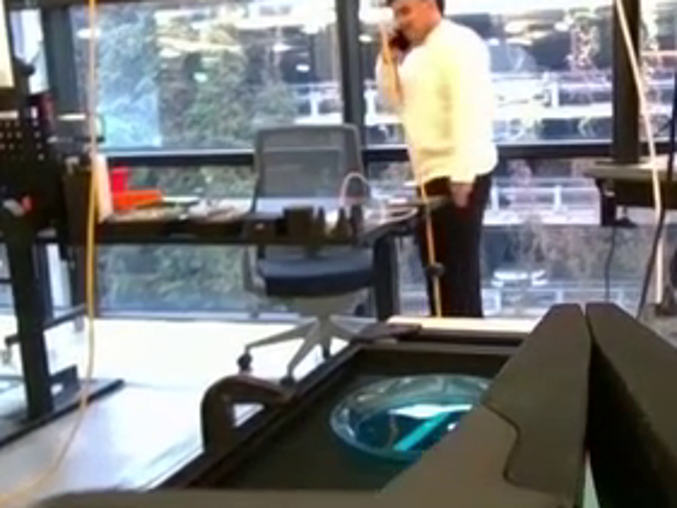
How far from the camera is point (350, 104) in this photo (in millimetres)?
3450

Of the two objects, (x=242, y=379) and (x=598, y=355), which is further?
(x=242, y=379)

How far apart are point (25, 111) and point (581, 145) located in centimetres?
203.2

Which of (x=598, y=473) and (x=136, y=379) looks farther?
(x=136, y=379)

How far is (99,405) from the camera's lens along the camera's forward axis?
332.7 centimetres

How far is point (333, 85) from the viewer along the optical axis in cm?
348.7

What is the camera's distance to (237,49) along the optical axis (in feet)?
11.887

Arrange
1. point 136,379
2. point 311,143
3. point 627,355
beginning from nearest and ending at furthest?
point 627,355
point 311,143
point 136,379

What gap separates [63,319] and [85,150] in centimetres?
122.5

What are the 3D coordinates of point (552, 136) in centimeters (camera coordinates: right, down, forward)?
(90.9, -50.1, 320.5)

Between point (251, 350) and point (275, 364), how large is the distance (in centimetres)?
14.2

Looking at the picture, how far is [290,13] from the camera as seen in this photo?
11.472 feet

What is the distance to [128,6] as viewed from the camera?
3778mm

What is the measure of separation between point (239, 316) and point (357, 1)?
1.563 meters

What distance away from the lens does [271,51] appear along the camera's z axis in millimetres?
3568

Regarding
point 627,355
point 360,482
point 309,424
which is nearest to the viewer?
point 627,355

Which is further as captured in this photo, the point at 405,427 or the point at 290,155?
the point at 290,155

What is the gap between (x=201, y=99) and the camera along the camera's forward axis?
3.735m

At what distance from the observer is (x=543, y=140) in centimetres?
321.6

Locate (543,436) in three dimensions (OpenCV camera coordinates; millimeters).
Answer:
(17, 16, 66)

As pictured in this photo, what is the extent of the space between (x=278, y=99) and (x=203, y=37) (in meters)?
0.450

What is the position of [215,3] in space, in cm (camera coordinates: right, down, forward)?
(-53.7, -112.9, 362.0)

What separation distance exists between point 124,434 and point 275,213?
1205 mm
